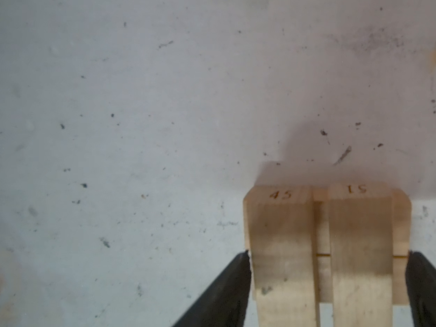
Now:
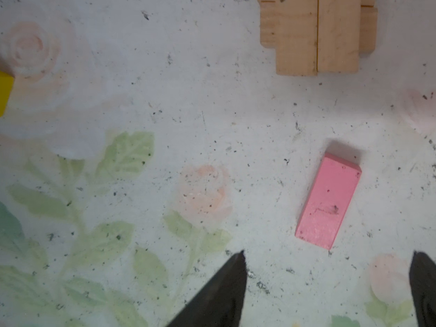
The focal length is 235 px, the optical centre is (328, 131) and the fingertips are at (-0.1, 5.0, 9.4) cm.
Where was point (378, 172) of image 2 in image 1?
out of view
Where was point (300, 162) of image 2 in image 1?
out of view
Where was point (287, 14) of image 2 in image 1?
[272, 308]
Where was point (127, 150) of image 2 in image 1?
out of view
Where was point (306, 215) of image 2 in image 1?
out of view
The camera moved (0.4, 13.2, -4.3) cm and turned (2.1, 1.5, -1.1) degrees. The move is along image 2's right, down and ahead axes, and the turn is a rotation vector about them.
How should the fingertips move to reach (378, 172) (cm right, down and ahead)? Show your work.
Same point in image 1: out of view, so can't triangulate
Depth by eye: about 17.9 cm
Right of the camera: about 3.8 cm
Down from the camera: about 2.9 cm
From the fingertips = (right, down, depth) - fingertips = (3.8, 2.9, 17.9) - (-0.1, 5.0, 9.4) = (3.9, -2.1, 8.5) cm
Between the fingers? no
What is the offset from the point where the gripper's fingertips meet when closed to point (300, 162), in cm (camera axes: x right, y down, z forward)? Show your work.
Same point in image 1: out of view, so can't triangulate
Depth by eye: about 17.8 cm
Right of the camera = (x - centre x) * depth / focal length = (300 - 328) * 17.8 / 235 = -2.1 cm
Down from the camera = (y - centre y) * depth / focal length = (162 - 131) * 17.8 / 235 = 2.3 cm
From the fingertips = (right, down, depth) - fingertips = (-2.1, 2.3, 17.8) - (-0.1, 5.0, 9.4) = (-2.0, -2.7, 8.4) cm
Between the fingers? no
